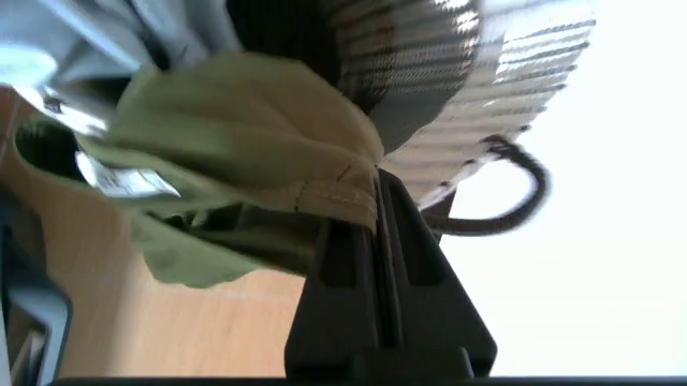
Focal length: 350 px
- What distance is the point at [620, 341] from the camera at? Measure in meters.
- 0.536 meters
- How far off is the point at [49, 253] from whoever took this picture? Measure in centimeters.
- 55.9 centimeters
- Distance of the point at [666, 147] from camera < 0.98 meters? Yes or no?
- yes
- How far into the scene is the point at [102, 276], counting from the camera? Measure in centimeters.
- 60.5 centimeters
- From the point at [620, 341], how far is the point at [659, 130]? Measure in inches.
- 13.4 inches
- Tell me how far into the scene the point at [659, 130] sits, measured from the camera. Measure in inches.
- 21.6 inches
